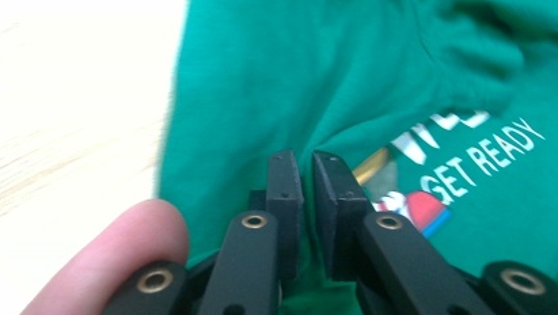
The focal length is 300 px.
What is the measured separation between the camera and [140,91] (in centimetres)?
12.9

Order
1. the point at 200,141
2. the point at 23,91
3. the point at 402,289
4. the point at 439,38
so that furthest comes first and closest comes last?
the point at 439,38 → the point at 23,91 → the point at 200,141 → the point at 402,289

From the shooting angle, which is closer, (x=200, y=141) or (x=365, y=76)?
(x=200, y=141)

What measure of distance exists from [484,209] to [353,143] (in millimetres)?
55

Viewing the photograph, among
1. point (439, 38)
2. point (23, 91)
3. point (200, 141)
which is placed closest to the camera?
point (200, 141)

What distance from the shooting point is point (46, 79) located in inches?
4.93

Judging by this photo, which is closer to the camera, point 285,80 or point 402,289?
point 402,289

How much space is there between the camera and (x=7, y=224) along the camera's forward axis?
0.321 ft

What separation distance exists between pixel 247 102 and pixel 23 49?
111mm

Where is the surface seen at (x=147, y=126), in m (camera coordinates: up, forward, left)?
(0.013, 0.122, 0.055)

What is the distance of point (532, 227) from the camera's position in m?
0.109

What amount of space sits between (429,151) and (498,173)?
30 mm

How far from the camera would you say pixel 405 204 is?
105 millimetres

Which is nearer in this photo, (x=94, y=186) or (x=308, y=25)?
(x=94, y=186)

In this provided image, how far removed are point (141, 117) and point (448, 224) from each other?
0.413 ft

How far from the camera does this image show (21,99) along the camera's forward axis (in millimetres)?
119

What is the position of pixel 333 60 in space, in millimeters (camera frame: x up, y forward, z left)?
(42, 129, -24)

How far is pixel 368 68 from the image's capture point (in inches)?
5.16

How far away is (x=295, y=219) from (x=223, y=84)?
53 millimetres

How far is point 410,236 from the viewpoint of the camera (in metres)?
0.065

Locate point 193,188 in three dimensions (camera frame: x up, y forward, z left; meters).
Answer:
(-0.010, 0.092, 0.027)

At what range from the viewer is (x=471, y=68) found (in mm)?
157

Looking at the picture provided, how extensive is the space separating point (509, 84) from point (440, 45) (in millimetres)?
44
